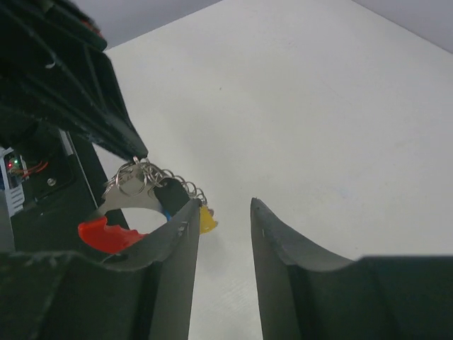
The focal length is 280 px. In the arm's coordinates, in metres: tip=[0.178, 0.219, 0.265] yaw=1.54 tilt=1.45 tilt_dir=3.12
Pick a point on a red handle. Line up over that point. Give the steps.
Red handle: at (107, 239)
Spot straight below the gripper: (242, 289)
Offset right in the image ≈ -0.101 m
Offset up in the image ≈ 0.009 m
Image right, in the arm's axes = (cos(yaw), sin(yaw)) = (cos(1.54), sin(1.54)) = (0.031, 1.000)
Image up, in the arm's axes = (-sin(yaw), cos(yaw)) = (-1.000, 0.031)
Move = offset right · image right + offset up · image up = -0.101 · (0.031, 1.000) + 0.009 · (-1.000, 0.031) = (-0.012, -0.101) m
New position = tip + move = (0.178, 0.219) + (-0.012, -0.101) = (0.166, 0.118) m
Length of the move = √((-0.012)² + (-0.101)²) = 0.102 m
Already lined up (within 0.02 m)? 0.102 ≥ 0.02, so no
